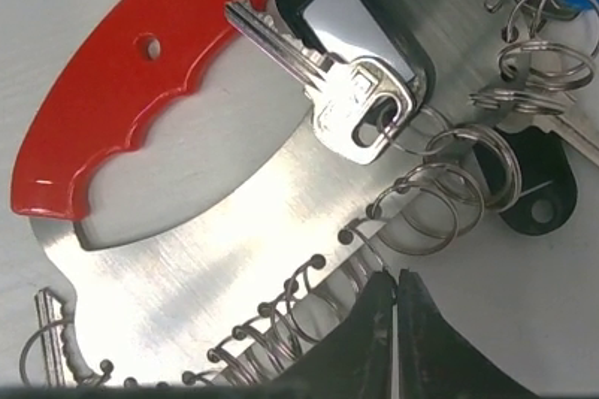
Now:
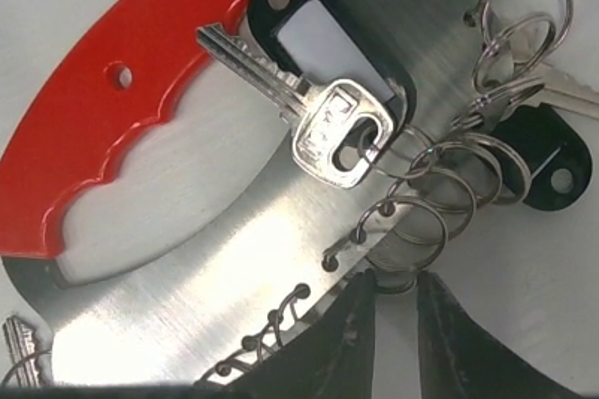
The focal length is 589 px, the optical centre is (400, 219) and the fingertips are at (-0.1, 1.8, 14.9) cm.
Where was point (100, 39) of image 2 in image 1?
[133, 8]
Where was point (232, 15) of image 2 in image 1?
out of view
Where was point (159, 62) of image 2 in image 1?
[187, 34]
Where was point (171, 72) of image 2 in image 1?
[198, 45]
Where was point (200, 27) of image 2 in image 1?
[229, 2]
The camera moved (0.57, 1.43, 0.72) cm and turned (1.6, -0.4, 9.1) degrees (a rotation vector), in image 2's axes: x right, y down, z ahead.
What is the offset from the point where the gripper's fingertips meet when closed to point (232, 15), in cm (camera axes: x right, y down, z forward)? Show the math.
Same point in image 1: out of view, so can't triangulate
Estimated depth ≈ 14.4 cm
Right of the camera = (x − centre x) × depth ÷ focal length = (232 − 400) × 14.4 ÷ 589 = -4.1 cm
Down from the camera = (y − centre y) × depth ÷ focal length = (15 − 219) × 14.4 ÷ 589 = -5.0 cm
Offset = (right, down, depth) − fingertips = (-4.1, -5.0, 14.4) − (-0.1, 1.8, 14.9) = (-4.0, -6.8, -0.5) cm
If I closed now, would that point be between the fingertips? no
